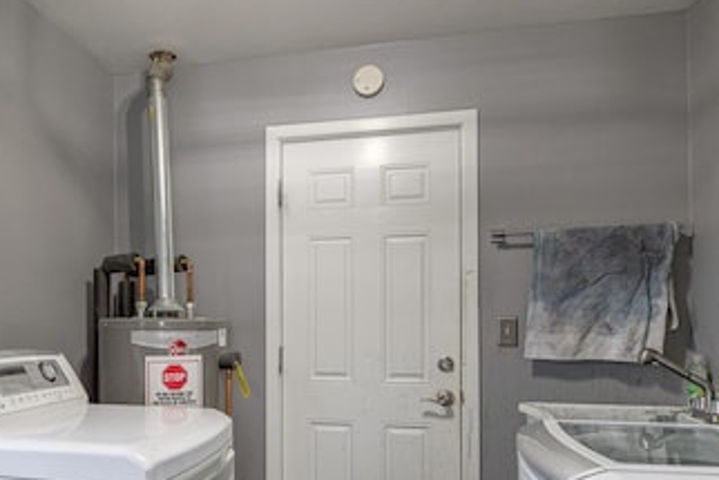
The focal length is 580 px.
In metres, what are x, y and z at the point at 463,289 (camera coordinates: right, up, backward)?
(0.40, -0.22, -2.52)

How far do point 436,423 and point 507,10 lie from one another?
164 cm

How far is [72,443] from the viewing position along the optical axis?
44.2 inches

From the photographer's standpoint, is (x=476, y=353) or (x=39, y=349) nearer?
(x=39, y=349)

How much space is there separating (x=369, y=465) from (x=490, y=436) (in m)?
0.50

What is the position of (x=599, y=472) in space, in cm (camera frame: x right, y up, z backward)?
(41, -41, -108)

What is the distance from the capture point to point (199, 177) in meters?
2.63

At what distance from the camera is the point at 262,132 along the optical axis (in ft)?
8.73

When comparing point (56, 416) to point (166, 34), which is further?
point (166, 34)

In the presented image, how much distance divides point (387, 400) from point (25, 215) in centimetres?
164

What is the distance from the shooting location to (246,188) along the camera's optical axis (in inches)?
103

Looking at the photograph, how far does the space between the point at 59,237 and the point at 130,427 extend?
112 centimetres

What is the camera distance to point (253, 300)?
2.55 m

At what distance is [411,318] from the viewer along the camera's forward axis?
8.29 feet

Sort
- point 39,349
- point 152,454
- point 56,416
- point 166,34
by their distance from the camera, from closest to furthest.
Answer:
1. point 152,454
2. point 56,416
3. point 39,349
4. point 166,34

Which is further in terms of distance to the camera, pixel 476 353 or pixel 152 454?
pixel 476 353

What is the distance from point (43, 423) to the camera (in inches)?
54.6

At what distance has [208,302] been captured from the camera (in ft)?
8.38

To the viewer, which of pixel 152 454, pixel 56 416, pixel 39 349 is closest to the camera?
pixel 152 454

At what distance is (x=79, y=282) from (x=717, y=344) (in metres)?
2.39

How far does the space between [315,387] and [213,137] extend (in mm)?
1231

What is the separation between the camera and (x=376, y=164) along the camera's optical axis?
2.64 metres

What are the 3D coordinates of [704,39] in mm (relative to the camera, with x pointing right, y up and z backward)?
(1161, 675, -2480)
